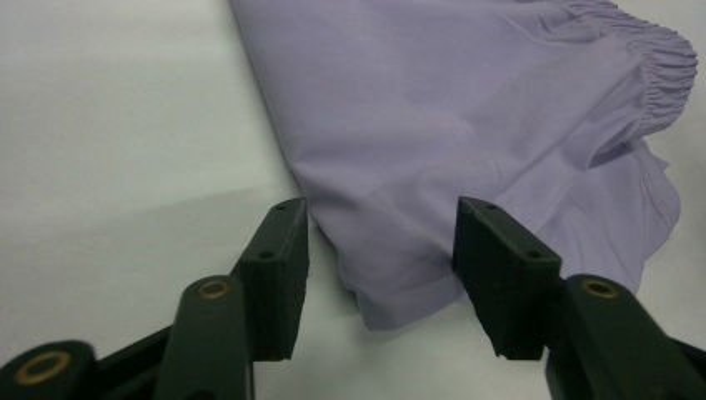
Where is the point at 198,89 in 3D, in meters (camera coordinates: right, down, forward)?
(-0.052, -0.038, 0.123)

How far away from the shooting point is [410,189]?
0.342 ft

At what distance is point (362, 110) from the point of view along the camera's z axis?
11.4 centimetres

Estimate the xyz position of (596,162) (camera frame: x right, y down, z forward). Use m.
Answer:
(0.121, -0.018, 0.176)

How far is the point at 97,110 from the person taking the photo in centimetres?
10.8

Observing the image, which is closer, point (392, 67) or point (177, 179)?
point (177, 179)

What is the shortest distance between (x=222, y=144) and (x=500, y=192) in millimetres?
96

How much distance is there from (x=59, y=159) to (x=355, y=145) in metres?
0.084

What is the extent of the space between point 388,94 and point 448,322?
8.5 cm

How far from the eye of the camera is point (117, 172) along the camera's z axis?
0.105m

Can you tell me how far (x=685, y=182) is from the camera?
23.2 centimetres

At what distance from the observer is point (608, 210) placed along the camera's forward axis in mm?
169

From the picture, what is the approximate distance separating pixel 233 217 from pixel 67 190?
1.77 inches

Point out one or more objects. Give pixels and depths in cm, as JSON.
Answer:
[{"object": "cloth", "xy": [465, 125], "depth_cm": 13.2}]

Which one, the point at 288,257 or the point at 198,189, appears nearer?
the point at 288,257

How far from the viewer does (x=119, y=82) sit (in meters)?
0.113

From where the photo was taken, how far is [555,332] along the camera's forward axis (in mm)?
67

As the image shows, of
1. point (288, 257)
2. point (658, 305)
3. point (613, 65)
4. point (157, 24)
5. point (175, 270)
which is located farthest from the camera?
point (658, 305)
